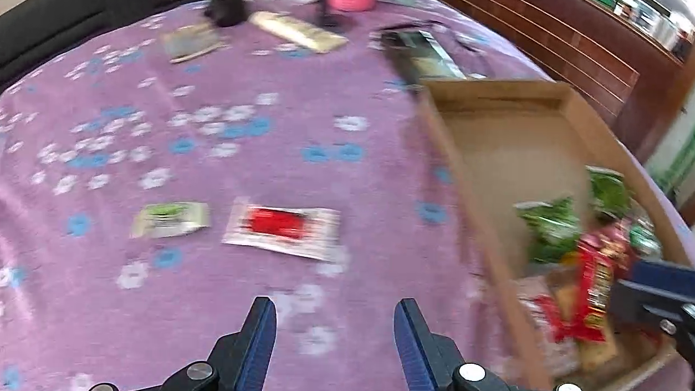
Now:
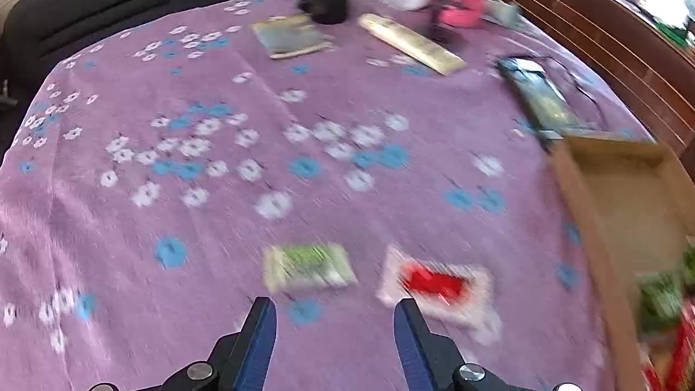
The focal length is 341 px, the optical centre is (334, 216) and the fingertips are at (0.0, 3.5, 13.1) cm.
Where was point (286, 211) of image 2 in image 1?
[162, 181]
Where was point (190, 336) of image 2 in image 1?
[87, 289]
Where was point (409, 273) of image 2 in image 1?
[253, 219]
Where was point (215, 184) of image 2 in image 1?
[114, 169]
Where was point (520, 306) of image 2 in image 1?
[370, 242]
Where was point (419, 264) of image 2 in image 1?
[263, 210]
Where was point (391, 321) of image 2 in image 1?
[236, 261]
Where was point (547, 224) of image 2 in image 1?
[410, 167]
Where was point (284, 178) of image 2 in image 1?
[165, 156]
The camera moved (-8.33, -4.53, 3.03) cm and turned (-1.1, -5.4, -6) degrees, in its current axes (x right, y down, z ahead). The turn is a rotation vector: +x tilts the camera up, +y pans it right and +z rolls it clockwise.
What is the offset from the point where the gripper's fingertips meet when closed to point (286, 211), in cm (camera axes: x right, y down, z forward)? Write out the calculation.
Match in image 1: (162, 181)
Lens distortion: too large to triangulate
Estimated depth: about 25.0 cm
Right of the camera = (x - centre x) * depth / focal length = (286 - 334) * 25.0 / 341 = -3.5 cm
Down from the camera = (y - centre y) * depth / focal length = (211 - 216) * 25.0 / 341 = -0.4 cm
From the fingertips = (right, down, depth) - fingertips = (-3.5, -0.4, 25.0) - (0.0, 3.5, 13.1) = (-3.5, -3.9, 11.9) cm
Would closing now pinch that exact spot? no
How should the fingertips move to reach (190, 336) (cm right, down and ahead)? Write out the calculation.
Match in image 1: (87, 289)
Lens distortion: large, but it mostly cancels out here
Corrected for the turn = (87, 289) rotated by (1.1, 5.4, 6) degrees = (128, 255)
Disparity in y = 255 - 336 = -81 px
Pixels from centre = 255 - 216 = 39 px
Depth = (focal length * move down - pixels from centre * move ahead) / disparity = (341 * (-4.53) - 39 * 3.03) / (-81) = (-1544.73 - 118.17) / (-81) = -1662.9 / (-81) = 20.5 cm
Right of the camera: about -9.7 cm
Down from the camera: about 8.1 cm
From the fingertips = (right, down, depth) - fingertips = (-9.7, 8.1, 20.5) - (0.0, 3.5, 13.1) = (-9.7, 4.6, 7.4) cm
Would closing now pinch that exact spot? no
